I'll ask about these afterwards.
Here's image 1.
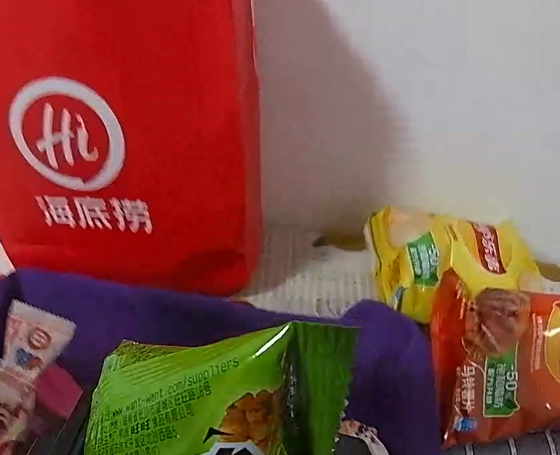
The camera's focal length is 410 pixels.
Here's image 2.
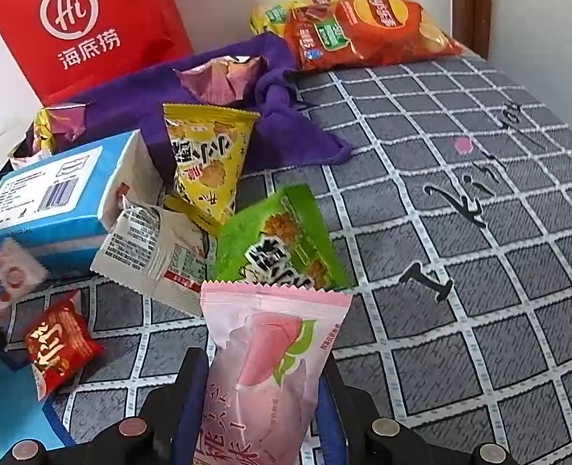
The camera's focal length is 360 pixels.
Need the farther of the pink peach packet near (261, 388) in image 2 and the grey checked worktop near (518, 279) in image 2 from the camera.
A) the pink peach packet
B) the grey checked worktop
B

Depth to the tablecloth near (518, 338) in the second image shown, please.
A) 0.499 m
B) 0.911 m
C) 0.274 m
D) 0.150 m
D

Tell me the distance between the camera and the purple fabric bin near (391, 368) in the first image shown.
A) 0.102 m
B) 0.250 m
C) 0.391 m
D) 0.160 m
B

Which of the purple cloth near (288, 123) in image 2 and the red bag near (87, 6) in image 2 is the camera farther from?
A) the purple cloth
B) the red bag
B

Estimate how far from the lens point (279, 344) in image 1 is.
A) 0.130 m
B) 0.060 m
B

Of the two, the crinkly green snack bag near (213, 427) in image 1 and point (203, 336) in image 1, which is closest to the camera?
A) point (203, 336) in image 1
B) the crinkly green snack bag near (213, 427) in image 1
B

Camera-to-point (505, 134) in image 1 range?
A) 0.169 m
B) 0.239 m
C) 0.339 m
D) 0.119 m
C

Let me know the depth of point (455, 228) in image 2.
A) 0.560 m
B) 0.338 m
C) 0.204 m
C

